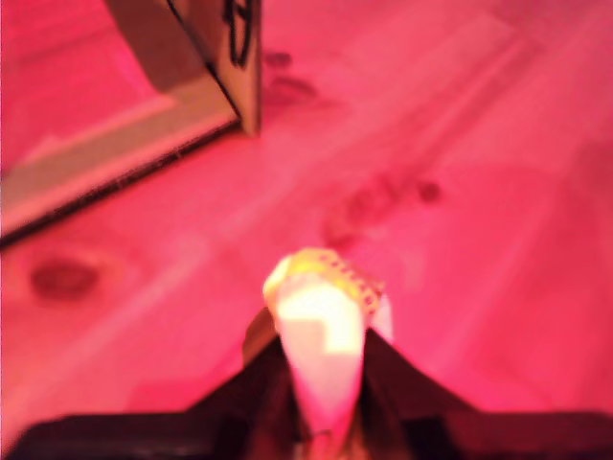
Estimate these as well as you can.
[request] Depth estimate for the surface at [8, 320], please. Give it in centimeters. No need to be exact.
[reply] In camera coordinates, the surface at [8, 320] has a depth of 15cm.
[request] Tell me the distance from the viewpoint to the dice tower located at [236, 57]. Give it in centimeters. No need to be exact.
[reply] Relative to the camera, the dice tower located at [236, 57] sits at a depth of 18cm.
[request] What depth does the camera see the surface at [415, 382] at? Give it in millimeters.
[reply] Looking through the camera, the surface at [415, 382] is about 88mm away.
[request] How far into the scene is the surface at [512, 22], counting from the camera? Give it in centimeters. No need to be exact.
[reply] In camera coordinates, the surface at [512, 22] has a depth of 27cm.
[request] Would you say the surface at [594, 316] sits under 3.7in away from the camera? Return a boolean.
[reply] False
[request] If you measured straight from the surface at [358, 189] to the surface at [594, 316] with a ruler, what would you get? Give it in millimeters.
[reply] As the crow flies, the surface at [358, 189] to the surface at [594, 316] is 105mm.
